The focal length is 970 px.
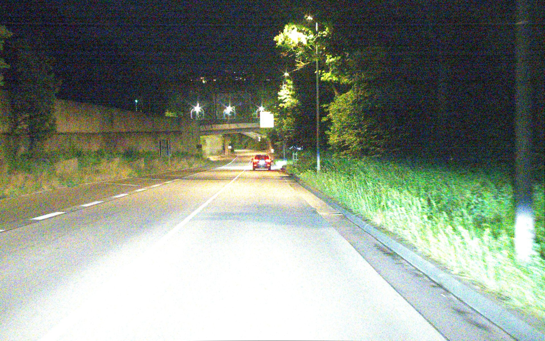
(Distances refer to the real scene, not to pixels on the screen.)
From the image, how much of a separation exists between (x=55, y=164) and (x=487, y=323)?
1506 inches

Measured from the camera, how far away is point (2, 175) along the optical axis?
3497cm

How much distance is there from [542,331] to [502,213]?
7.76 metres

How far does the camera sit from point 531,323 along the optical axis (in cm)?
794

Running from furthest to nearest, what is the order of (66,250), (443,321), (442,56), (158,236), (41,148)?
(41,148), (442,56), (158,236), (66,250), (443,321)

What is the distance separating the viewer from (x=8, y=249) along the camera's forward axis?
15.3 m

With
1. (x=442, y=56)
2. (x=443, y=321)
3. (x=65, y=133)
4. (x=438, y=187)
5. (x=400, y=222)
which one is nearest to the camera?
(x=443, y=321)

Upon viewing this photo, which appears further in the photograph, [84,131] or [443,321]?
[84,131]

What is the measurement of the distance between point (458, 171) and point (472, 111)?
6.84 meters

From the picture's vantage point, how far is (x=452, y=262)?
11727 millimetres

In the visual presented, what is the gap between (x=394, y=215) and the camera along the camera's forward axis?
56.8 feet

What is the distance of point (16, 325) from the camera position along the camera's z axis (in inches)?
343

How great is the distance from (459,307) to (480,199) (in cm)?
670

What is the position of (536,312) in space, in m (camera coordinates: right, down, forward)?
(2.23, 1.21, 8.19)

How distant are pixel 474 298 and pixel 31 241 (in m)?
9.49

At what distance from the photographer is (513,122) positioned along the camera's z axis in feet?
76.3

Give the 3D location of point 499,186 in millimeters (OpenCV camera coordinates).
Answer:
(4077, 344, 17330)

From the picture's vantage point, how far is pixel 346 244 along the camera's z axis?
1697 centimetres

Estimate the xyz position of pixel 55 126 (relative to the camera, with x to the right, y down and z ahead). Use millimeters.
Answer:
(-10027, -1886, 45308)

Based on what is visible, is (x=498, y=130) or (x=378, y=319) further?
(x=498, y=130)

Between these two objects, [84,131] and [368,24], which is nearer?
[368,24]

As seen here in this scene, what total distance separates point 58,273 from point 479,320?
19.3ft

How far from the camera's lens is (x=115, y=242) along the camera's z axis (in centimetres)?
1688
